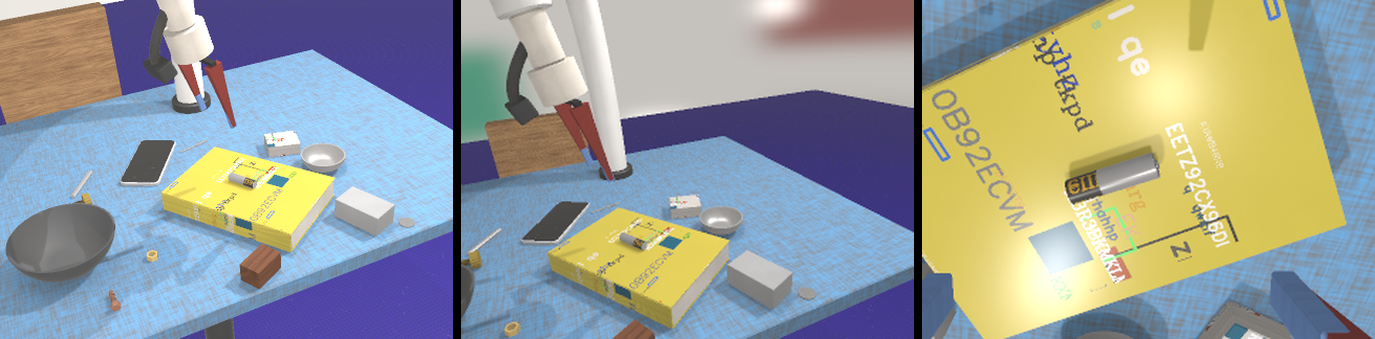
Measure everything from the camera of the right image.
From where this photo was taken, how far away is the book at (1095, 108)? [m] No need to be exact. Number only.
0.23
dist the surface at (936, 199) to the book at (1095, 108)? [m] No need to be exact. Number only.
0.11
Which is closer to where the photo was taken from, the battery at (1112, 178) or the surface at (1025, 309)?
battery at (1112, 178)
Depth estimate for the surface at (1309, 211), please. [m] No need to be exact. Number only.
0.26
